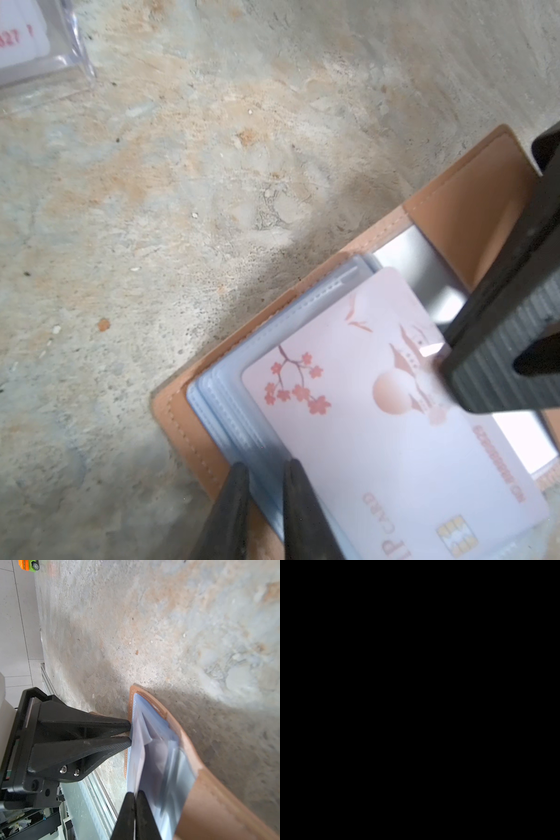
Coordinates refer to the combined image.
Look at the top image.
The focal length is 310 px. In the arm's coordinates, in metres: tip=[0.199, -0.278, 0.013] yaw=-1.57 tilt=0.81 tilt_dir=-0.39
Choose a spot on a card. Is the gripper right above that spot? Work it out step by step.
Card: at (389, 437)
Where the gripper would land: (266, 471)
Error right in the picture ≈ 0.029 m
Error up in the picture ≈ 0.010 m
Picture right, in the arm's axes = (cos(yaw), sin(yaw)) = (cos(-1.57), sin(-1.57)) = (0.001, -1.000)
Picture up, in the arm's axes = (-sin(yaw), cos(yaw)) = (1.000, 0.001)
Move = error right × picture right + error up × picture up = 0.029 × (0.001, -1.000) + 0.010 × (1.000, 0.001) = (0.010, -0.029) m
Goal = tip + move = (0.199, -0.278) + (0.010, -0.029) = (0.209, -0.307) m
Distance to move = √(0.010² + (-0.029)²) = 0.031 m
Lined up (within 0.02 m)? 0.031 ≥ 0.02, so no
